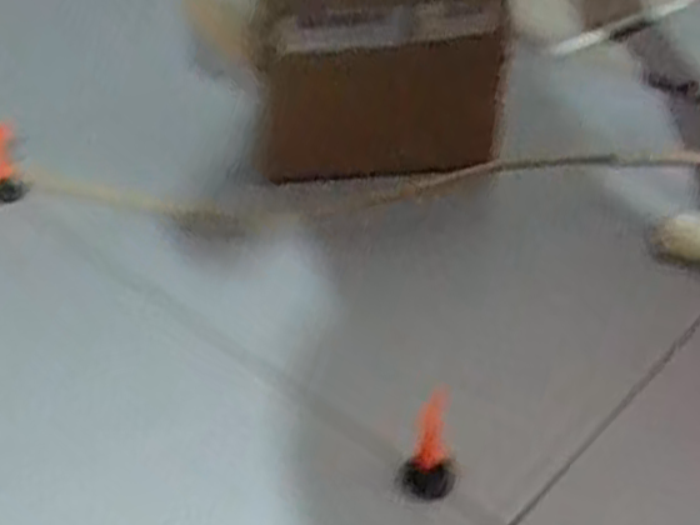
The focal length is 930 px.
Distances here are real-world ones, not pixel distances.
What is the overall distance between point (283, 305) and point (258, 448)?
0.394 ft

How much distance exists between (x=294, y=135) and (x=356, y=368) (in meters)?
0.41

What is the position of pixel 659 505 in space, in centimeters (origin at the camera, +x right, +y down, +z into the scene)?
(24.6, 19.3, 73.3)

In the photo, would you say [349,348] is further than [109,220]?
No

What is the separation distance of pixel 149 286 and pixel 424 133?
0.36 meters

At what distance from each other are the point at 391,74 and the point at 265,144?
18.8 centimetres

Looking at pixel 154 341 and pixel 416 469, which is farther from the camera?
pixel 154 341

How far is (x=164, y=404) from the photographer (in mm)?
652

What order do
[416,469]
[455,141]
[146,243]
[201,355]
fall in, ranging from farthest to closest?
[455,141] > [146,243] > [201,355] > [416,469]

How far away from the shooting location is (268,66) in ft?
3.04

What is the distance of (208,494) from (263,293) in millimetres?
171

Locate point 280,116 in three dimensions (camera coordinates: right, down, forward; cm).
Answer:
(-7.4, -15.4, 98.8)

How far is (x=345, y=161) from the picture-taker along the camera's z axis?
1.01m

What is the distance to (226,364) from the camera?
679 mm

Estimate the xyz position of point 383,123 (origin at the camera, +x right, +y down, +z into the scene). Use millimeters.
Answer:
(34, -144, 957)

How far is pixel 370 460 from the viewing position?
1.983 feet

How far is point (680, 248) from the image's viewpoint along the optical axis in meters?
0.81

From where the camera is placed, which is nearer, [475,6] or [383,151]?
[475,6]

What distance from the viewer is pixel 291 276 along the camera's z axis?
71.9 centimetres

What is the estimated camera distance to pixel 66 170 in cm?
87.6

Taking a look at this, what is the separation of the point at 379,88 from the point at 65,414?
442 millimetres

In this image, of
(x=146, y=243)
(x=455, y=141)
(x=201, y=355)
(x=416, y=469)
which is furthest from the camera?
(x=455, y=141)

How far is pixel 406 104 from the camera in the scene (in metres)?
0.93
